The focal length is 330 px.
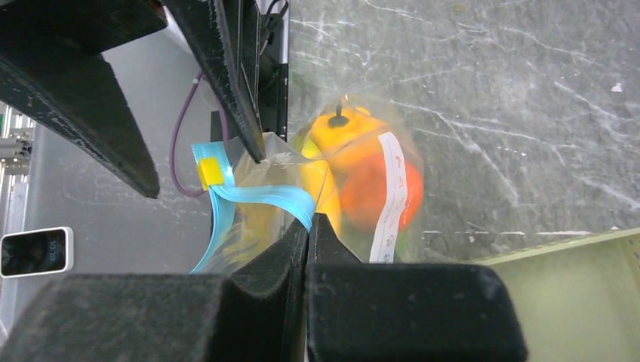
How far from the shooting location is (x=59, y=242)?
21.88 inches

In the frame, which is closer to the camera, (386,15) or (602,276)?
(602,276)

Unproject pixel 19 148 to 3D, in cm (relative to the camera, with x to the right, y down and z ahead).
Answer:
(-56.7, -5.6, 59.9)

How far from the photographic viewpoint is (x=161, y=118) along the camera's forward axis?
549 millimetres

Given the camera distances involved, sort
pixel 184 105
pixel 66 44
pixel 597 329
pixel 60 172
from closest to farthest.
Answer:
1. pixel 66 44
2. pixel 597 329
3. pixel 184 105
4. pixel 60 172

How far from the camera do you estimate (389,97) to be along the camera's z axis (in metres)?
0.468

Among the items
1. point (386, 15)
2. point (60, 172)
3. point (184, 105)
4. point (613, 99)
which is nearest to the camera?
point (613, 99)

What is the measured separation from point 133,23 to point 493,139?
0.417m

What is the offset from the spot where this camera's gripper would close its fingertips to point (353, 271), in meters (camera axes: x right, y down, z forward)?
(0.009, -0.008, -0.113)

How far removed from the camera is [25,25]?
0.122 m

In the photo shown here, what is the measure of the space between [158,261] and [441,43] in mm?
540

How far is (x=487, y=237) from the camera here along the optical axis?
417 mm

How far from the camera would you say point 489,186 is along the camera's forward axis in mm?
424

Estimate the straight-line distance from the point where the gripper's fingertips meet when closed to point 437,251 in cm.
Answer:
32.7

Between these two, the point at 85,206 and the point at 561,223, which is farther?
the point at 85,206

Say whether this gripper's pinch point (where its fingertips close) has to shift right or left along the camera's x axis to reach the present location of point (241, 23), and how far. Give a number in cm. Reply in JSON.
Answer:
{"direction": "left", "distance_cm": 3.5}

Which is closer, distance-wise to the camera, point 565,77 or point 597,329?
point 597,329

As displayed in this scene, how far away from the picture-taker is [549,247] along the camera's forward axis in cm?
32.7

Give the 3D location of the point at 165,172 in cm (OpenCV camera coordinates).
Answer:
(-26.2, -1.2, 53.3)

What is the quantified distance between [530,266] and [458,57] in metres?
0.290

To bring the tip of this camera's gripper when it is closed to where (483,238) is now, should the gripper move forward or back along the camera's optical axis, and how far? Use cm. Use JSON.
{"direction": "forward", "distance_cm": 26.9}

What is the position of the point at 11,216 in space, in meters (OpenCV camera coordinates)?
(-0.582, 0.068, 0.601)

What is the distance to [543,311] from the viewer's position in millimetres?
393

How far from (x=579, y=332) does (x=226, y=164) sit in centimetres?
45.3

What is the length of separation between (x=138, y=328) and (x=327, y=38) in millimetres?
524

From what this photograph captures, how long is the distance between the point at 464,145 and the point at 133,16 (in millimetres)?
398

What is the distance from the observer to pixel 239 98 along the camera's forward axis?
0.136 m
